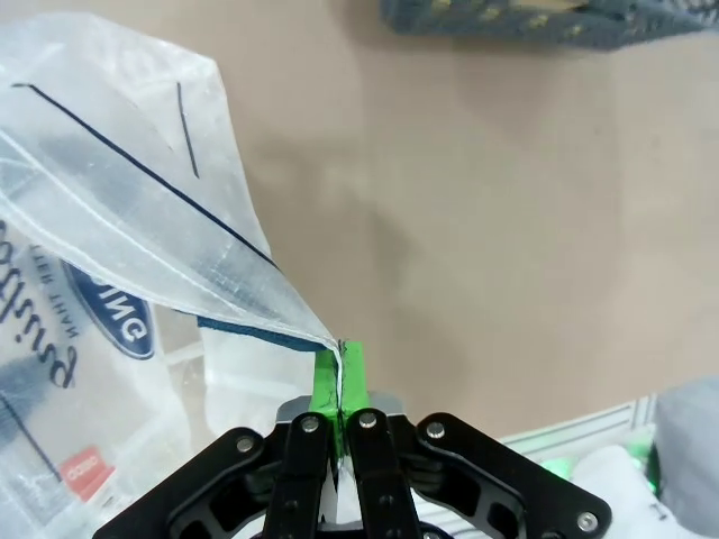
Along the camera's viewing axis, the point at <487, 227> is 34.0 cm out.
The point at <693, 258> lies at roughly 35.2 cm from the camera.
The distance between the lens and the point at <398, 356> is 36.2 cm.
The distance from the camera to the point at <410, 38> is 30.5 cm.
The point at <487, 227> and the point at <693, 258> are 27.1 cm apart.
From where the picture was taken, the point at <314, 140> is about 32.1 cm away.
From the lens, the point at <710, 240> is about 34.7 cm away.
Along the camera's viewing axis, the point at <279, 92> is 31.4 cm out.
